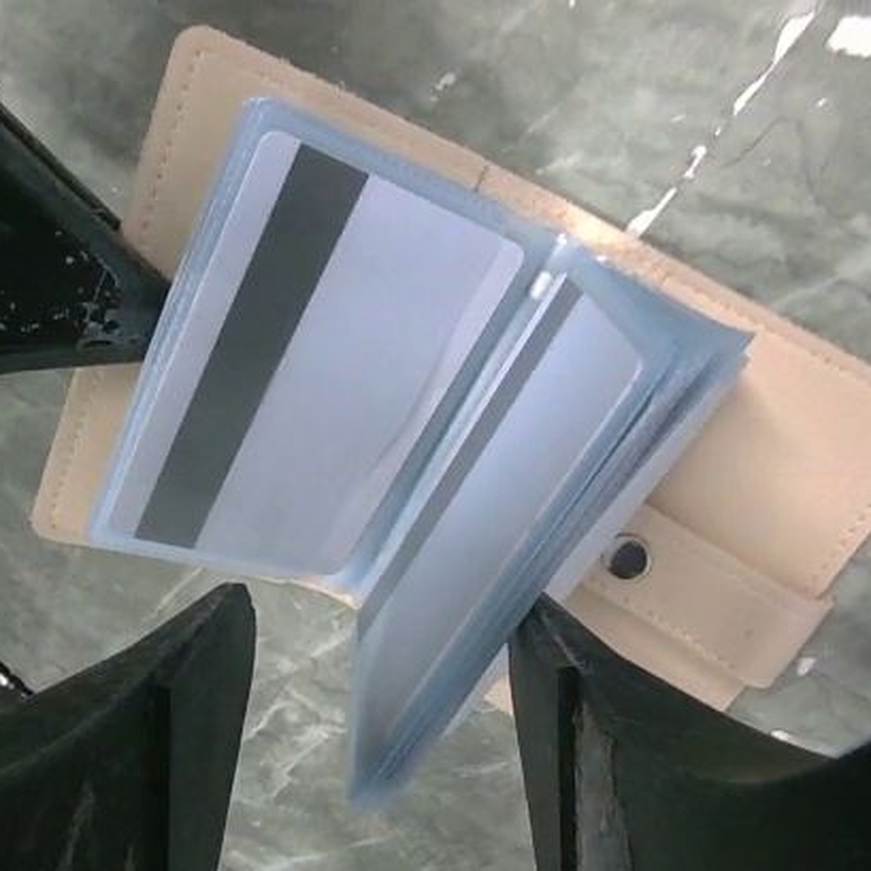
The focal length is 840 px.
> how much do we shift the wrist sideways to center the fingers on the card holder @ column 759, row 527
Right 73 millimetres
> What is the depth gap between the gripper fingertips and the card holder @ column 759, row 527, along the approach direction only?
22 millimetres
